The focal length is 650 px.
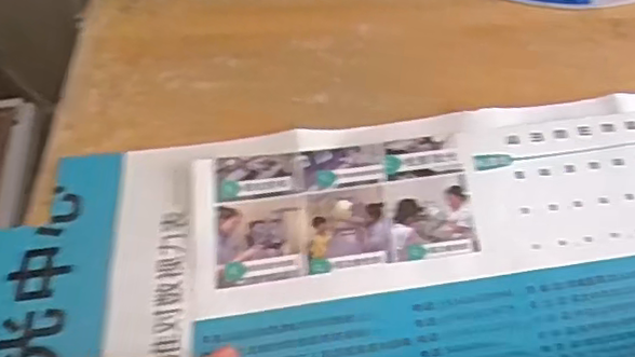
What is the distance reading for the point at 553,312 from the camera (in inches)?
12.33

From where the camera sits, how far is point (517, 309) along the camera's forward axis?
318mm

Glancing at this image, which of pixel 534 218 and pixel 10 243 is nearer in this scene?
pixel 534 218

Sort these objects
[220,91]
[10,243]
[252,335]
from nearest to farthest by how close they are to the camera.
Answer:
1. [252,335]
2. [10,243]
3. [220,91]

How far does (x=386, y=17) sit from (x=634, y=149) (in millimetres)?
195

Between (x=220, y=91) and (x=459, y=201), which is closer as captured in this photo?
(x=459, y=201)

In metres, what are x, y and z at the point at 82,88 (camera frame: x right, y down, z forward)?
(-0.136, -0.052, 0.459)

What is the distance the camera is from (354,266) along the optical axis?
34.9 cm

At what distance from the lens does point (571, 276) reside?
1.062 ft

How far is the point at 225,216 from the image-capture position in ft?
1.250

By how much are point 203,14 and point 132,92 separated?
3.16 inches

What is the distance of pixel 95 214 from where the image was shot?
0.404m

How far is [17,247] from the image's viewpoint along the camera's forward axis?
0.395m

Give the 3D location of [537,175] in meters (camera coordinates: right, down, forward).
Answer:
(0.127, -0.003, 0.360)

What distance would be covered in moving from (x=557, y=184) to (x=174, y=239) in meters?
0.215

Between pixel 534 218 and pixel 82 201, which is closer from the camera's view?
pixel 534 218

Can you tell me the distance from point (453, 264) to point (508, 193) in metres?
0.054

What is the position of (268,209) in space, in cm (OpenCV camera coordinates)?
(-2.4, 1.8, 37.8)

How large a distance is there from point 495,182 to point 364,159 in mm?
78

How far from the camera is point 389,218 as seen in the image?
36.1cm

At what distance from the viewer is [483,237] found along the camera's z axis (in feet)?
1.133

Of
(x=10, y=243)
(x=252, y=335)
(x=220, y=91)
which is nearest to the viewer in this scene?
(x=252, y=335)

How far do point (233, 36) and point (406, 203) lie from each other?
0.183 m
